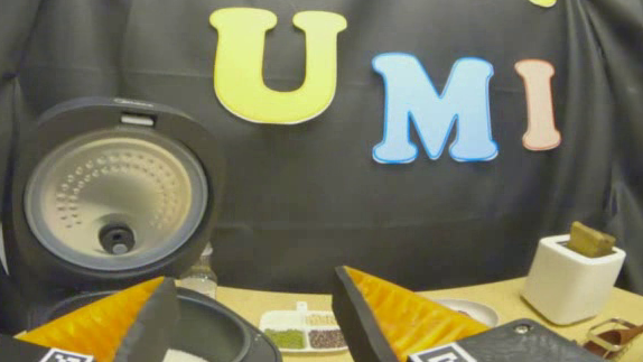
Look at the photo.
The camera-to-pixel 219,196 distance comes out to 0.445 m.
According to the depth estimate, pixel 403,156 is 0.924 m from the camera.
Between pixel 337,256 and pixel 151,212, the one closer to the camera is pixel 151,212.
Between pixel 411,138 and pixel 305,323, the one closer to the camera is pixel 305,323.
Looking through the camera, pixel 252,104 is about 0.842 m away.
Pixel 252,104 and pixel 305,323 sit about 0.582 m from each other.
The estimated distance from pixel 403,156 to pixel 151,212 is 0.674 m.
